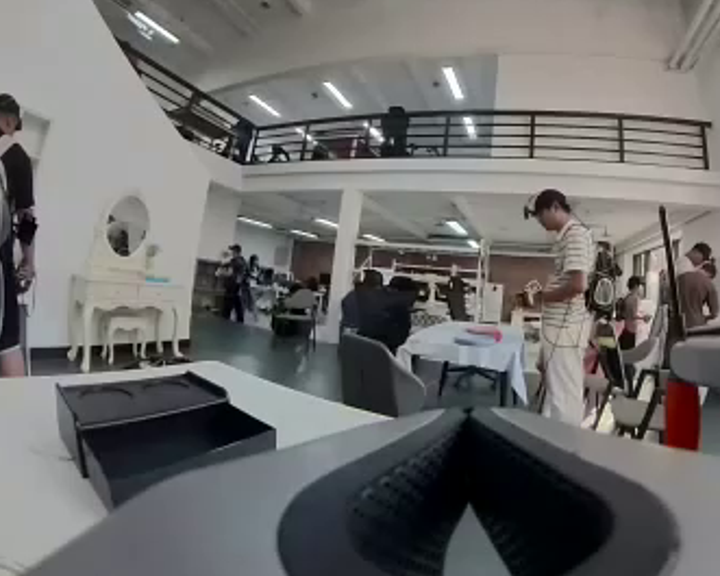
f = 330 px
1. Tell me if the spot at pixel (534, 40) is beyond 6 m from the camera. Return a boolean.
false
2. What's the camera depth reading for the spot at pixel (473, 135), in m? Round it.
4.3 m
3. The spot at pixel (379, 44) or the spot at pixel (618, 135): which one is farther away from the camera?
the spot at pixel (379, 44)
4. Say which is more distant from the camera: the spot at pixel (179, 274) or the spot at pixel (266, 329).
the spot at pixel (266, 329)
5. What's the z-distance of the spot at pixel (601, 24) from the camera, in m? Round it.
3.1 m
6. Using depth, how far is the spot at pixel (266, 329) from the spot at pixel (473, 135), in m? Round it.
4.4 m
